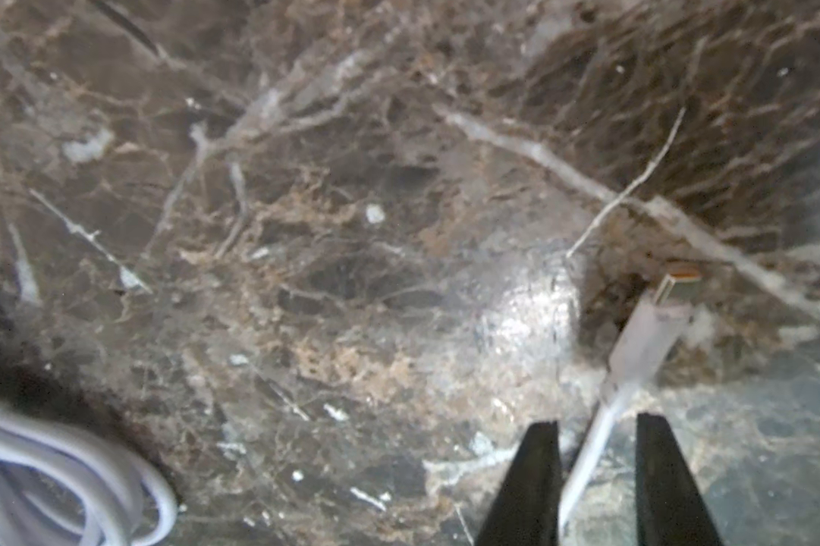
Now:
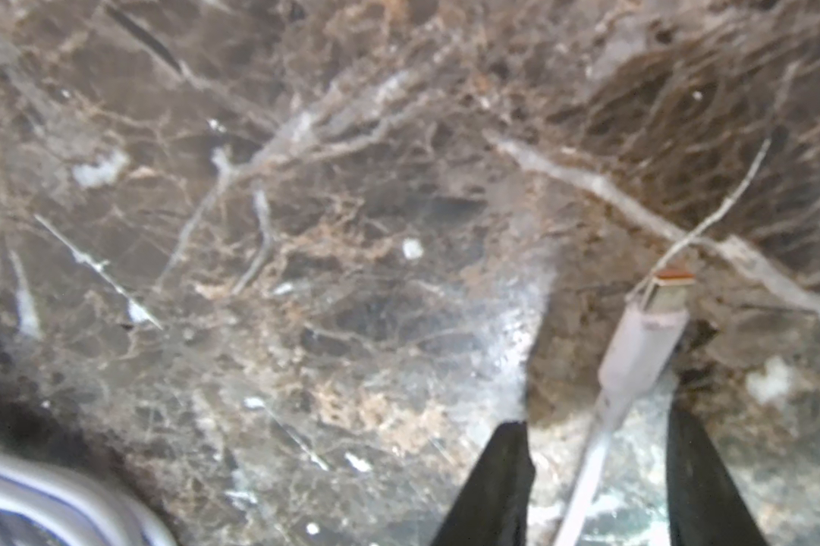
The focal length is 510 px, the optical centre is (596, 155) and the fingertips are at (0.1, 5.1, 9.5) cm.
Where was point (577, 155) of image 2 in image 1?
[517, 125]
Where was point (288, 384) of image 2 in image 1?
[269, 342]
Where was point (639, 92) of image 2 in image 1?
[568, 66]
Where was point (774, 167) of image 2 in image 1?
[689, 133]
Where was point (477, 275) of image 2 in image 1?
[434, 237]
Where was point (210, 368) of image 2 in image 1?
[197, 329]
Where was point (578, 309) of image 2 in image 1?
[525, 266]
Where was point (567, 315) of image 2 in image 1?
[516, 271]
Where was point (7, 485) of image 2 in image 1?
[16, 440]
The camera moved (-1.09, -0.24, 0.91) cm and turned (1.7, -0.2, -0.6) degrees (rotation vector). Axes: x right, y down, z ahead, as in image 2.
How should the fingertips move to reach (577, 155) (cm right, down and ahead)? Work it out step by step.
Match in image 1: (517, 125)
Lens distortion: small
With the camera's turn undone = (517, 125) rotated by (-1.7, 0.2, 0.6) degrees = (519, 139)
Parallax in x = 519 - 577 = -58 px
Pixels from centre = 519 - 596 = -77 px
Depth = (focal length · move right - pixels from centre · move ahead) / parallax = (510 · (-1.09) - (-77) · 0.91) / (-58) = (-555.9 - (-70.07)) / (-58) = -485.83 / (-58) = 8.4 cm
Right of the camera = (x - centre x) · depth / focal length = (577 - 596) · 8.4 / 510 = -0.3 cm
Down from the camera = (y - centre y) · depth / focal length = (155 - 155) · 8.4 / 510 = 0.0 cm
Offset = (right, down, depth) - fingertips = (-0.3, 0.0, 8.4) - (0.1, 5.1, 9.5) = (-0.4, -5.1, -1.1) cm
Between the fingers? no
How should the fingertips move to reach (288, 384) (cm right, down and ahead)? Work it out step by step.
Match in image 1: (269, 342)
Lens distortion: small
With the camera's turn undone = (269, 342) rotated by (-1.7, 0.2, 0.6) degrees = (266, 355)
Parallax in y = 355 - 384 = -29 px
Pixels from centre = 355 - 155 = 200 px
Depth = (focal length · move down - pixels from centre · move ahead) / parallax = (510 · (-0.24) - 200 · 0.91) / (-29) = (-122.4 - 182) / (-29) = -304.4 / (-29) = 10.5 cm
Right of the camera ≈ -6.4 cm
Down from the camera ≈ 4.4 cm
Offset = (right, down, depth) - fingertips = (-6.4, 4.4, 10.5) - (0.1, 5.1, 9.5) = (-6.5, -0.7, 1.0) cm
Between the fingers? no
